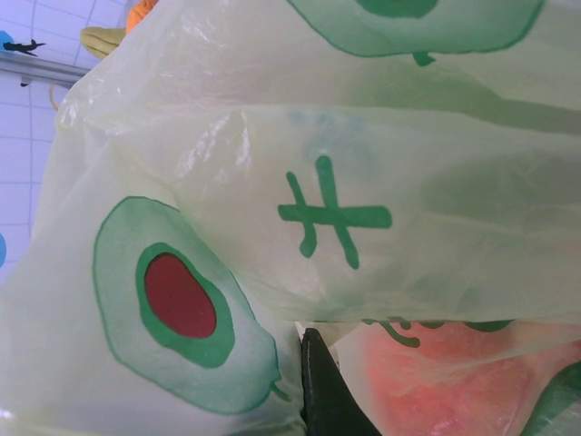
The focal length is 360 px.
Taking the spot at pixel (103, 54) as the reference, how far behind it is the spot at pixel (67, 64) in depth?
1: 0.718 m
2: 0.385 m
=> 2
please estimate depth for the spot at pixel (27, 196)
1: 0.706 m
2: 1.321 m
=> 1
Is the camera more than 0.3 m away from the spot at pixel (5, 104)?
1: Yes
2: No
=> 1
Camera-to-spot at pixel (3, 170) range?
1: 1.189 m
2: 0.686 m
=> 2
